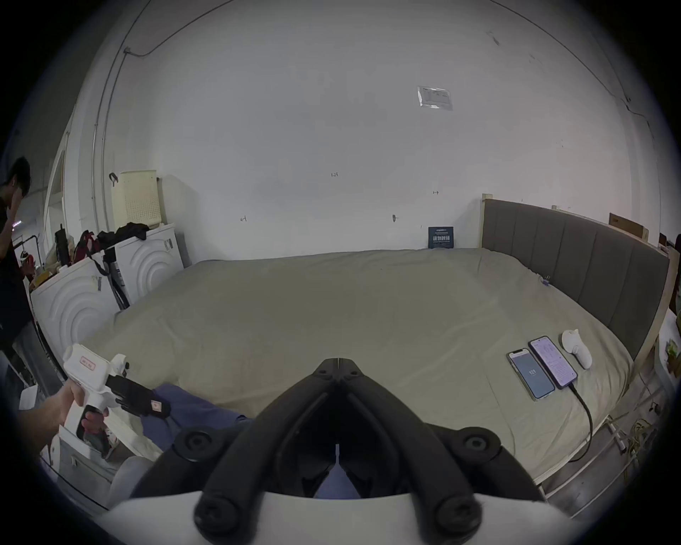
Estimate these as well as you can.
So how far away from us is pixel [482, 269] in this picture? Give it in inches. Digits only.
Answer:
29.1
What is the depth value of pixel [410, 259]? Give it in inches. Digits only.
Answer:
37.9
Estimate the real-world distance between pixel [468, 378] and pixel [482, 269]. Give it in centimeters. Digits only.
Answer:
60.2
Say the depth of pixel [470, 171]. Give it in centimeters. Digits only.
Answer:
100.3
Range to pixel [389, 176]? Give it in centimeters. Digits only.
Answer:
107.8
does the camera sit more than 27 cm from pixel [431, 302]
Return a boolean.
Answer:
True
